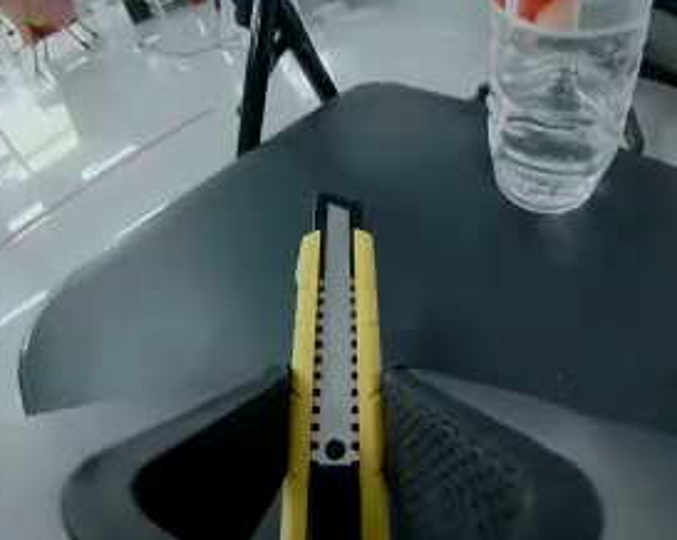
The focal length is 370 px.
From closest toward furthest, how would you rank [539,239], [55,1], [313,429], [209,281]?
[313,429] → [539,239] → [209,281] → [55,1]

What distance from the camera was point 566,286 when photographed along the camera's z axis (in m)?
0.17

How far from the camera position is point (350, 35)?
4.641 ft

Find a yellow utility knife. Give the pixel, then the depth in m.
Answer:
(323,392), 0.115 m

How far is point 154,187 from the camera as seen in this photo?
110.1cm

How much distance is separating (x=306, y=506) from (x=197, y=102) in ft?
5.16

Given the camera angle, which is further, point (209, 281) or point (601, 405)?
point (209, 281)

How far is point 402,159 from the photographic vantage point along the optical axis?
248 millimetres

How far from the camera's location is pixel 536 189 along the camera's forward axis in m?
0.18

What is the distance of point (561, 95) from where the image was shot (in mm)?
129

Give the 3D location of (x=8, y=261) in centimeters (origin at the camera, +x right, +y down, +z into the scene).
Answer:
(-111.7, 3.0, 104.3)

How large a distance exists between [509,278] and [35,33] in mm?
3934

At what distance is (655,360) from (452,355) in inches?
3.61

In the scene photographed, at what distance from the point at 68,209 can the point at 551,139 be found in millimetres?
1442

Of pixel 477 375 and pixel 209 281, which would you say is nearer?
pixel 477 375

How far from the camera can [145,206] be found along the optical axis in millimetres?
1058

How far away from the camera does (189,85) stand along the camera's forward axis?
147.9cm

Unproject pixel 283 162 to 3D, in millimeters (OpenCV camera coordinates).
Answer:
(-43, -82, 276)
